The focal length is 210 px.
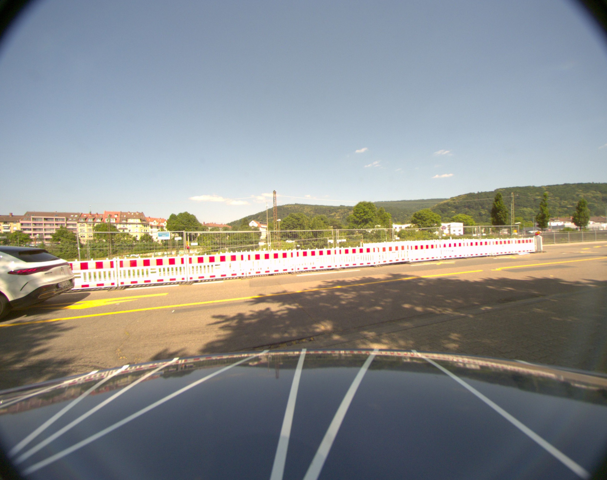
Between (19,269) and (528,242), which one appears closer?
(19,269)

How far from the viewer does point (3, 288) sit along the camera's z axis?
4574 millimetres

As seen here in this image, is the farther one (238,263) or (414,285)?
(238,263)

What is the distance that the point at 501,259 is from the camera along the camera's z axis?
12412 millimetres

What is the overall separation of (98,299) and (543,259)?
20.6 m

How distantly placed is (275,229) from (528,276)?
31812mm

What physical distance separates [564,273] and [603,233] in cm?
3212

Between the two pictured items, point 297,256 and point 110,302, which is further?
point 297,256

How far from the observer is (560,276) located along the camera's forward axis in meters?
7.80

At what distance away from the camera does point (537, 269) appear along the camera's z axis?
365 inches

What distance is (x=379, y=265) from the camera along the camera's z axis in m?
10.6

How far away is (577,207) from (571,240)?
25.3 ft

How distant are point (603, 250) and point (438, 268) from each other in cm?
1551

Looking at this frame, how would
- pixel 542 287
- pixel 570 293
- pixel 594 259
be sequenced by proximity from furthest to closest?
pixel 594 259 > pixel 542 287 > pixel 570 293

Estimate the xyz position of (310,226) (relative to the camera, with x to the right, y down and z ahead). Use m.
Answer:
(0.76, -2.14, 27.83)

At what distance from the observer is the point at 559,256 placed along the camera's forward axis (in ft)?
41.7

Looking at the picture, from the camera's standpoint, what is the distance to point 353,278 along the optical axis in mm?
8617

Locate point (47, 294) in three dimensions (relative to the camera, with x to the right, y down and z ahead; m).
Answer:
(-6.10, 1.25, 5.06)

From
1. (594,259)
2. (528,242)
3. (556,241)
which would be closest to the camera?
(594,259)

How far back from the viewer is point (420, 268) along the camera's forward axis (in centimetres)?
1050

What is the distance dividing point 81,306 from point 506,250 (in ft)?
80.2

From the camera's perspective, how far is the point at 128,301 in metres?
6.54

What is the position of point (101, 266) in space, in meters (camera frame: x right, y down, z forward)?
(-6.83, 0.82, 7.15)
